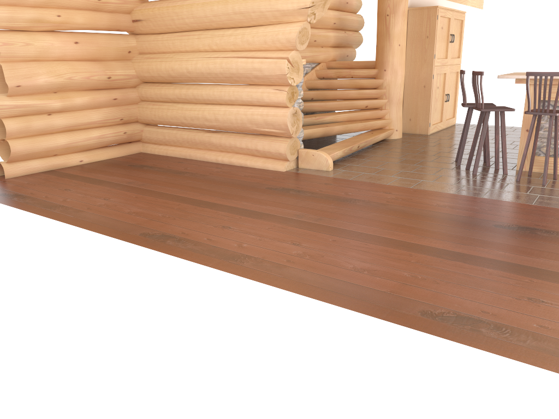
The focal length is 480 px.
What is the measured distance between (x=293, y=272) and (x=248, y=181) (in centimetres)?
286

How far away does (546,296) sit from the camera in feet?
10.4

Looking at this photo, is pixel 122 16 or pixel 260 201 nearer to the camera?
pixel 260 201

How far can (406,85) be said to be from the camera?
32.0 feet

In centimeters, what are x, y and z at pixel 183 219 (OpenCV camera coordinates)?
(-97, 10, 486)

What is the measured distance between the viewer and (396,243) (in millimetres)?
4138

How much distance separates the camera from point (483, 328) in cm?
282

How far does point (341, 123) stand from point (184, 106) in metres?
2.71

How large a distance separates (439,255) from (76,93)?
601 centimetres

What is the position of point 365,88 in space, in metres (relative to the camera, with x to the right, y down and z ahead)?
(1.63, -2.31, 9.20)

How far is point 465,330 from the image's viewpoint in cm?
281

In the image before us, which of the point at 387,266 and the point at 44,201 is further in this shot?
the point at 44,201

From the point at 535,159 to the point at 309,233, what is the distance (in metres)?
3.87

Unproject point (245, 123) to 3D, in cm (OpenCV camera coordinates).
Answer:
(-49, -125, 702)

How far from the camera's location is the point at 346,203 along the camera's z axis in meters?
5.27

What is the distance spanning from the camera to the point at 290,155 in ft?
22.4

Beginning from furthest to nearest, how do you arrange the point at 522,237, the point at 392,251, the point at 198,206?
the point at 198,206 > the point at 522,237 > the point at 392,251

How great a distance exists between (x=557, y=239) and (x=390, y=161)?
3409 millimetres

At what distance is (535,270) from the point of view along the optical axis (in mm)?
3562

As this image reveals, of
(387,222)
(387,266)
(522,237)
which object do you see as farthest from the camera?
(387,222)

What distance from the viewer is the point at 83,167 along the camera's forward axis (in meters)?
7.36

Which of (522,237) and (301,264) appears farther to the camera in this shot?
(522,237)

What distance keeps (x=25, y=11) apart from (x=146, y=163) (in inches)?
102
